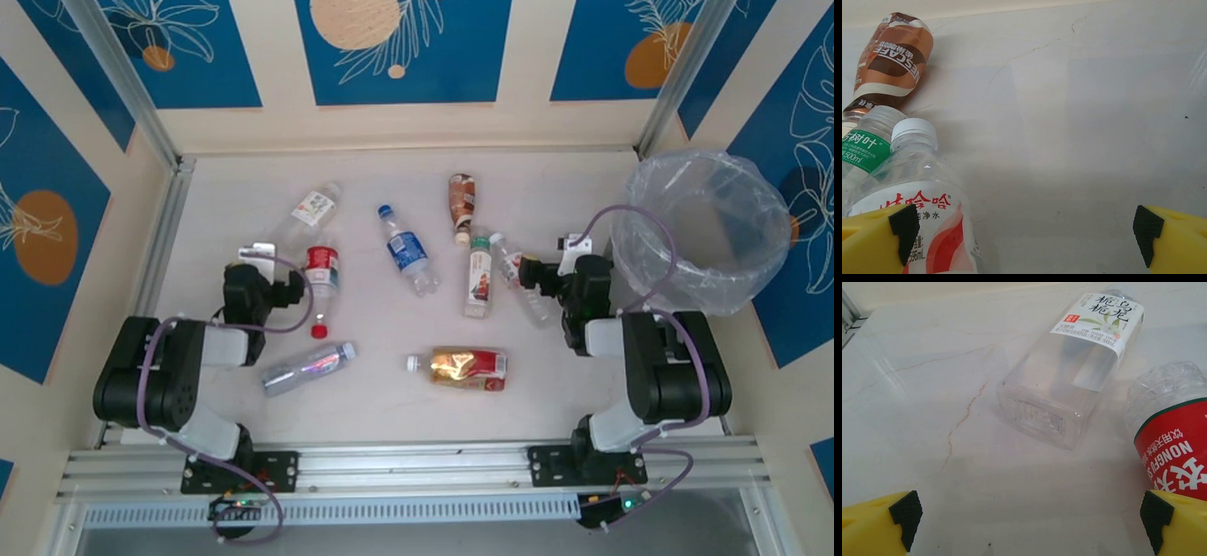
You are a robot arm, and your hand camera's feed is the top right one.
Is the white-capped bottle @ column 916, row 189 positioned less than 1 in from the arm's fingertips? no
